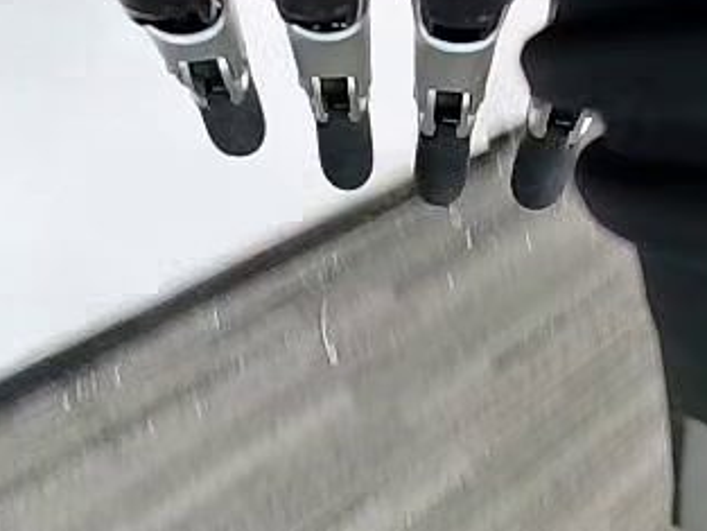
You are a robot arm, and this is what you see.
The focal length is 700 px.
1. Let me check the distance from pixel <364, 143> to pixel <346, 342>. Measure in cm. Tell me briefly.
54.0 centimetres
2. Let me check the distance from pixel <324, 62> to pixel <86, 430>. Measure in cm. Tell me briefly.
52.2 centimetres
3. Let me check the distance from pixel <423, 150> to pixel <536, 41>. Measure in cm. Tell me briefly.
12.1 centimetres
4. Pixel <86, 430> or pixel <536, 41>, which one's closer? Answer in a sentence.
The closer one is pixel <536, 41>.
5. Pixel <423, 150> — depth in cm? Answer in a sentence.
The depth is 19.0 centimetres.
